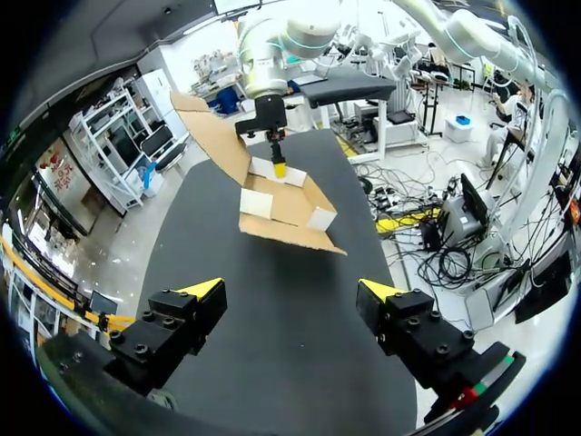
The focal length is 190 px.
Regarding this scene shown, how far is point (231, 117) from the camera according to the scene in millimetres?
3654

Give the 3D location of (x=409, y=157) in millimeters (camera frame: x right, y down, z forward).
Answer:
(1173, -552, 1595)

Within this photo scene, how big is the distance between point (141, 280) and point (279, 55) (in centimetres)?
216.6

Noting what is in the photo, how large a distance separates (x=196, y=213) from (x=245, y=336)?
1.390 feet

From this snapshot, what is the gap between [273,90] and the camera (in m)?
0.342

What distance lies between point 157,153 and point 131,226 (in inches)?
59.09

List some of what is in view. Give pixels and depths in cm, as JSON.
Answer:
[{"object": "box", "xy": [286, 207], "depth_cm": 33.9}]

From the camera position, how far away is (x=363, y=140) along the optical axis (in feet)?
5.675

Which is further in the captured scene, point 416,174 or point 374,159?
point 374,159

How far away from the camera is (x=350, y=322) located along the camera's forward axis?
28.7cm

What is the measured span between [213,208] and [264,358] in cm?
45.3

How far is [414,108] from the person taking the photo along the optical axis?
158.7cm

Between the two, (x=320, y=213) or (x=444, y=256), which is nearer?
(x=320, y=213)

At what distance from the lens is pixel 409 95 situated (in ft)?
4.707

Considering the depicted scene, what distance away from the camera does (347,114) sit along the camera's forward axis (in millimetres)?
2157

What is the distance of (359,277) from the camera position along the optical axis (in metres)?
0.336

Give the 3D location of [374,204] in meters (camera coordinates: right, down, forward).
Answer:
(0.602, -0.060, 1.312)

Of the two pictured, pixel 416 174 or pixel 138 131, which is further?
pixel 138 131
